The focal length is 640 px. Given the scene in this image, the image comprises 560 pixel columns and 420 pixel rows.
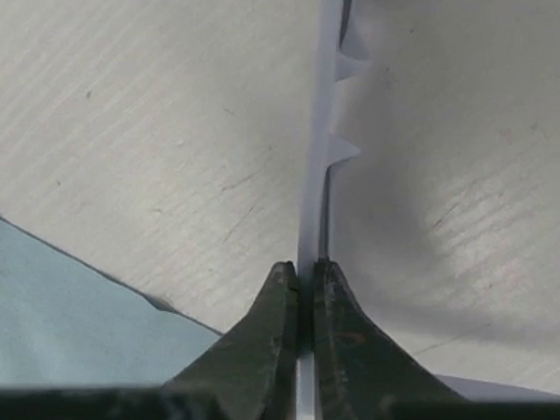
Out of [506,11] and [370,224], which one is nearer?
[506,11]

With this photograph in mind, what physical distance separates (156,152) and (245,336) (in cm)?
9.6

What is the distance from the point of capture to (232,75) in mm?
171

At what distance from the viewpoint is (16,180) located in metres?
0.190

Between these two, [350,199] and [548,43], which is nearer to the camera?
[548,43]

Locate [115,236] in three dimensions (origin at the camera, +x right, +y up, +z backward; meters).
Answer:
(-0.048, -0.008, -0.191)

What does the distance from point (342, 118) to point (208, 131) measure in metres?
0.037

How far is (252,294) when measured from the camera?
19.0 cm

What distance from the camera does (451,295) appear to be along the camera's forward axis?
0.181 metres

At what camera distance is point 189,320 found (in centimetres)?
19.5

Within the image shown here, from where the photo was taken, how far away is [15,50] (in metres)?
0.178

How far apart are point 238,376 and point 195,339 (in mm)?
120

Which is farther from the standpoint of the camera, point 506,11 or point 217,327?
point 217,327

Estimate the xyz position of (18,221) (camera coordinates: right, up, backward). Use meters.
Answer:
(-0.078, -0.003, -0.194)

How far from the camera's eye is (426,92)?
16.4 centimetres

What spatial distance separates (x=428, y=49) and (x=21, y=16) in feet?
0.360

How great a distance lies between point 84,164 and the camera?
0.185 metres

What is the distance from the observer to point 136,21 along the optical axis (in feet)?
0.559

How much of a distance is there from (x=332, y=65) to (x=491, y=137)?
4.6 cm

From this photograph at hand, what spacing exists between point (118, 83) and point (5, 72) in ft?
0.108

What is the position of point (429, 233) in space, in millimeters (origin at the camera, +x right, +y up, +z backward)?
(42, -7, -176)
